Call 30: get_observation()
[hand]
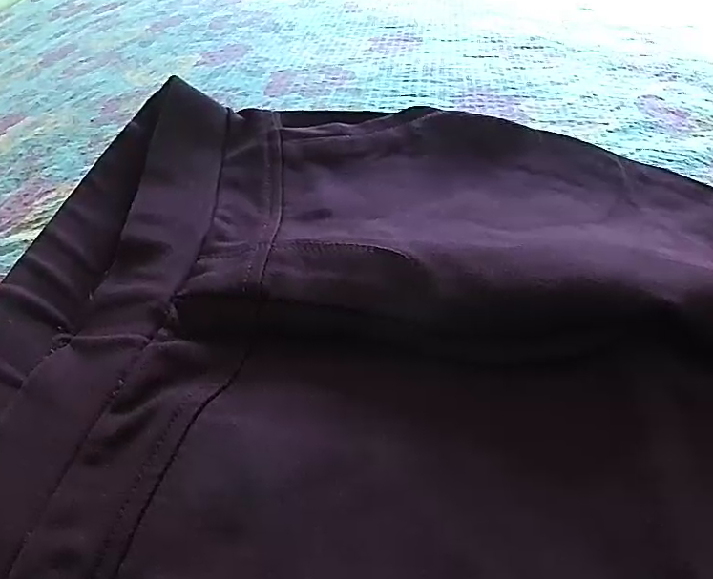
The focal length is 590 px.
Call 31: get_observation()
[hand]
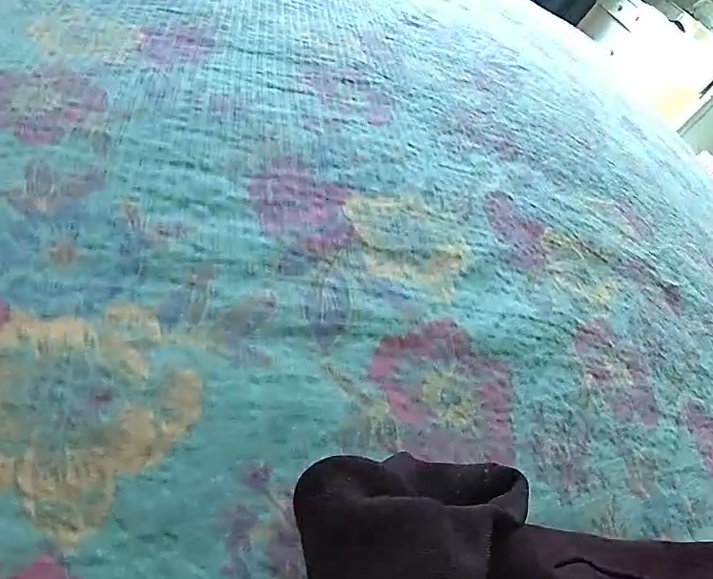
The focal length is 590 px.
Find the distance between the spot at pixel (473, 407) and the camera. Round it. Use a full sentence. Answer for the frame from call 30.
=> From where the picture was taken, the spot at pixel (473, 407) is about 20 centimetres away.
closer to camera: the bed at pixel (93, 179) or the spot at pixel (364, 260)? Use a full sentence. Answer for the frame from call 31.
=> Out of the bed at pixel (93, 179) and the spot at pixel (364, 260), closest to the camera is the bed at pixel (93, 179).
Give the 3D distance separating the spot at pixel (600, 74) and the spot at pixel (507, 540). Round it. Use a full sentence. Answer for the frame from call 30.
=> The straight-line distance between the spot at pixel (600, 74) and the spot at pixel (507, 540) is 45 centimetres.
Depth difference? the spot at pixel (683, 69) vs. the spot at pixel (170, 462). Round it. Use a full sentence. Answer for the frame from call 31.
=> From the viewpoint, the spot at pixel (683, 69) is farther than the spot at pixel (170, 462) by approximately 197 centimetres.
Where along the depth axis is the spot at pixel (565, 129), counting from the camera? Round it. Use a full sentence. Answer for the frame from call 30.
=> From where the picture was taken, the spot at pixel (565, 129) is about 38 centimetres away.
